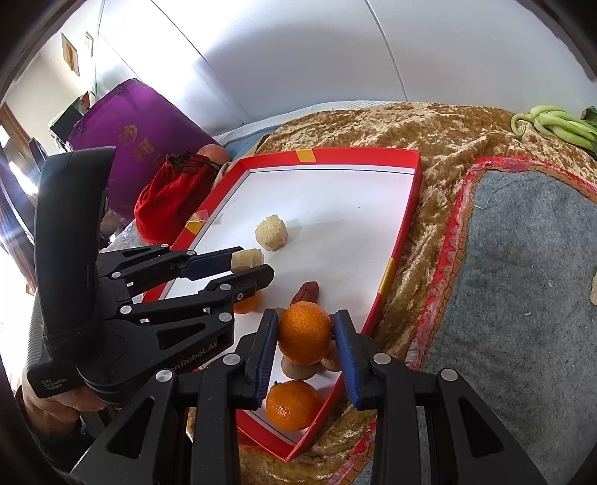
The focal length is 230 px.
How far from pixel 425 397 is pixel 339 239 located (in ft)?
0.49

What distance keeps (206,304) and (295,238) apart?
0.12 metres

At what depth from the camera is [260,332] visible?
9.7 cm

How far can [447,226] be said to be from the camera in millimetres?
149

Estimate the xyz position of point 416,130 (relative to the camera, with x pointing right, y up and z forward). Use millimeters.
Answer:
(129, 145, 214)

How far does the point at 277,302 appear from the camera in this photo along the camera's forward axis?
0.19m

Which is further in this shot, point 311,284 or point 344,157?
point 344,157

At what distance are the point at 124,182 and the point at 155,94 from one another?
0.22 m

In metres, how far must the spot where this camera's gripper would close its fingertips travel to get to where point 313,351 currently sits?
0.02

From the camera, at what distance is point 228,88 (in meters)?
0.42

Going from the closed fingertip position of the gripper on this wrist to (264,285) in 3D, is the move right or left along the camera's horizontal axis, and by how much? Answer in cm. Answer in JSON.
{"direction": "left", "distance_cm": 3.1}

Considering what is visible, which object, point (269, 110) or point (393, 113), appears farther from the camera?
point (269, 110)

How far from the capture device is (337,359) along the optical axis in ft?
0.42

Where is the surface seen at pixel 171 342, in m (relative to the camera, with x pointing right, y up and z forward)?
(-0.064, -0.041, 0.090)

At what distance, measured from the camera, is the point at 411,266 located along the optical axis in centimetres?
15.1

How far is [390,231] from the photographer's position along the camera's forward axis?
0.577 ft

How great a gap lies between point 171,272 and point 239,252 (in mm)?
56

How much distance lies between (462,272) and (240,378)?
147 millimetres

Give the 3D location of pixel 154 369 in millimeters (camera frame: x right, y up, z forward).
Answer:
(-62, -47, 71)

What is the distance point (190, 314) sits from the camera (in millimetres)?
110

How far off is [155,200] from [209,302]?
26.9cm

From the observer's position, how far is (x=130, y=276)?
0.12 meters

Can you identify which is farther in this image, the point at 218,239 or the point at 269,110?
the point at 269,110

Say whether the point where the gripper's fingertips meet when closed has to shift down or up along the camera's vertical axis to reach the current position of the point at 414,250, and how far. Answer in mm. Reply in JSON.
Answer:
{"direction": "up", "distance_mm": 40}

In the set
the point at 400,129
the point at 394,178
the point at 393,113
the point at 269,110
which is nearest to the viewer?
the point at 394,178

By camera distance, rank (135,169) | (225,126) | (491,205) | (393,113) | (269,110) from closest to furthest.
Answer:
1. (491,205)
2. (393,113)
3. (135,169)
4. (269,110)
5. (225,126)

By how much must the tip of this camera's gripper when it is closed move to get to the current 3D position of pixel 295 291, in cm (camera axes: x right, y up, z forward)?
(-0.8, 0.7, 5.7)
